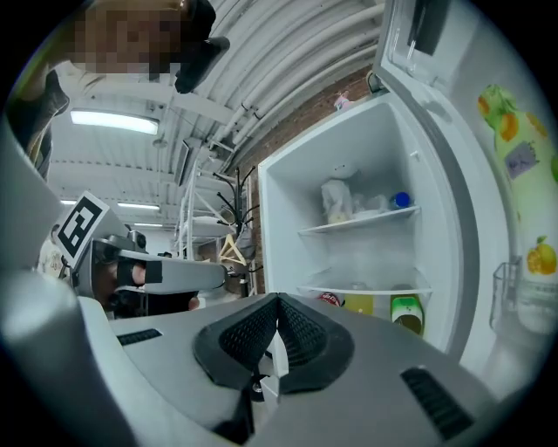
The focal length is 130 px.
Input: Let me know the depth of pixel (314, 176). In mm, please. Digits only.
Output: 495
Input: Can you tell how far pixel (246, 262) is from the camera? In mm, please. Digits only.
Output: 632
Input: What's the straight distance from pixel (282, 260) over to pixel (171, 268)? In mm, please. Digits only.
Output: 365
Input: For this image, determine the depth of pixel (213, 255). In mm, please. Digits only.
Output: 2251
